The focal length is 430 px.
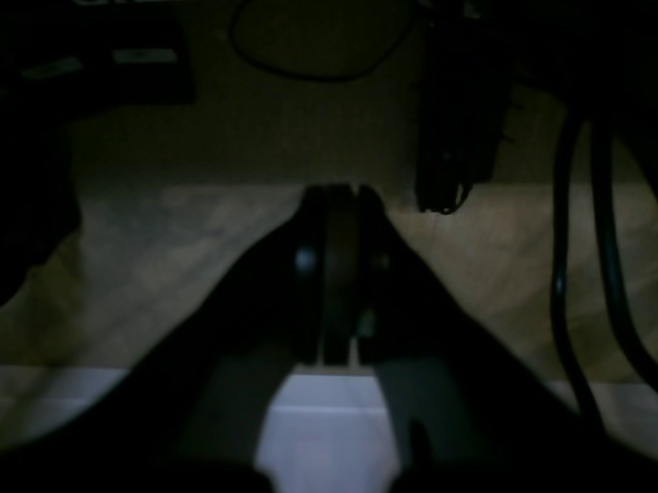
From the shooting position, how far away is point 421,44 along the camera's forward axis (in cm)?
57.0

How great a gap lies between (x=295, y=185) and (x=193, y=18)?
0.937 ft

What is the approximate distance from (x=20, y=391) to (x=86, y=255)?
439mm

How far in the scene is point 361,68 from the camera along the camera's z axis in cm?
59.8

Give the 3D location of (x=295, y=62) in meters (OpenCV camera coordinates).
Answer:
(-0.047, -0.261, 0.596)

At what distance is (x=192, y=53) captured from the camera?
591 millimetres

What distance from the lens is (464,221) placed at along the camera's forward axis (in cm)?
75.7

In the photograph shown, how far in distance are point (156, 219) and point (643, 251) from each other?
0.89 m

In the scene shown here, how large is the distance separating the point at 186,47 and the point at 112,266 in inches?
18.70

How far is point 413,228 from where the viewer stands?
0.77 m

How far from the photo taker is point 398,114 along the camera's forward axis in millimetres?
640

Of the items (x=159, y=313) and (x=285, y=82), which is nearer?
(x=285, y=82)

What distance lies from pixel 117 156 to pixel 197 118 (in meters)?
0.16

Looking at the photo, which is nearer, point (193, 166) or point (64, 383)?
point (193, 166)

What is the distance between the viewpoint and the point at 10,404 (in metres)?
0.98

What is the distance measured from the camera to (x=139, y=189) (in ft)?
2.42

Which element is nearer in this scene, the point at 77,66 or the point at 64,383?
the point at 77,66

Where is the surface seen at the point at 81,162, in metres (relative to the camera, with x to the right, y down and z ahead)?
(-0.418, -0.143, 0.715)

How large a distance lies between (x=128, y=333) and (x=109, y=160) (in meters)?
0.43

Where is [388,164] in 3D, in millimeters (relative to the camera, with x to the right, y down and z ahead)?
(97, -135, 695)

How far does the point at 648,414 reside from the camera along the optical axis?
95.0 cm
